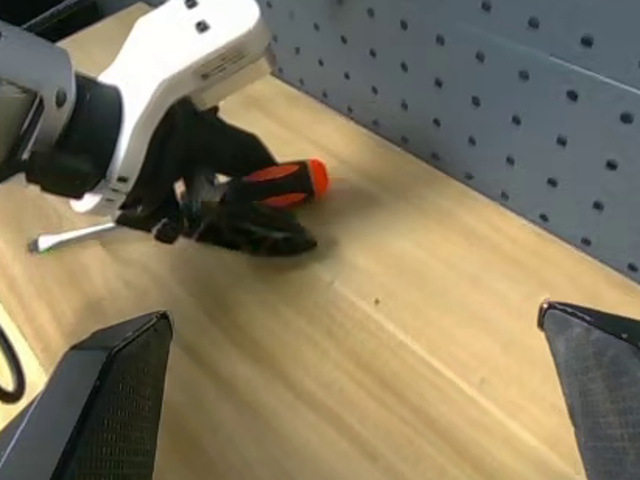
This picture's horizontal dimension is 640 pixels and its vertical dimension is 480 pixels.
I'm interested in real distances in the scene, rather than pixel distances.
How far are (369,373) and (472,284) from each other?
70 millimetres

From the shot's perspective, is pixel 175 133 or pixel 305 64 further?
pixel 305 64

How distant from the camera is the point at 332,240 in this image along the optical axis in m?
0.336

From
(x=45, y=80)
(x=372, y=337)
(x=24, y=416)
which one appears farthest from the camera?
(x=372, y=337)

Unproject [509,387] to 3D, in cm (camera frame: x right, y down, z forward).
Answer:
(8.1, 6.3, 26.3)

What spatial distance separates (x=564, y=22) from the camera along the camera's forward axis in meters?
0.252

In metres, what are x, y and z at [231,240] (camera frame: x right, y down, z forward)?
(-0.045, 0.001, 0.313)

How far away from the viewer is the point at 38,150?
244mm

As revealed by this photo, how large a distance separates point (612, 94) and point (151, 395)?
0.754 feet

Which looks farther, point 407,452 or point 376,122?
point 376,122

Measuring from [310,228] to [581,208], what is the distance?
5.44 inches

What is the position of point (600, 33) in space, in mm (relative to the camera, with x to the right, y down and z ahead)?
(107, -79, 243)

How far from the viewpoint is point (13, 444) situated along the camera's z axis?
0.065m

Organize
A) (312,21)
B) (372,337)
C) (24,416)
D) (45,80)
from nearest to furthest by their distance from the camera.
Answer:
(24,416) < (45,80) < (372,337) < (312,21)

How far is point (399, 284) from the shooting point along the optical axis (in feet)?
1.016

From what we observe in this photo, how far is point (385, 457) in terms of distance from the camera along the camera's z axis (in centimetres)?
25.0

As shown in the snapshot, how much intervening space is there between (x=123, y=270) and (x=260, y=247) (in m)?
0.085

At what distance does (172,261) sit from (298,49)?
164 mm

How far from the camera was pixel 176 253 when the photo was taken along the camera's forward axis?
34.7 centimetres

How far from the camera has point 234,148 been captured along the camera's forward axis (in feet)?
0.992

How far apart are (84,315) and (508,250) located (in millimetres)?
226

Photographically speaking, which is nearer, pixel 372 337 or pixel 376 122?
pixel 372 337

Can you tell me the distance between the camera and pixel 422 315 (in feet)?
0.967
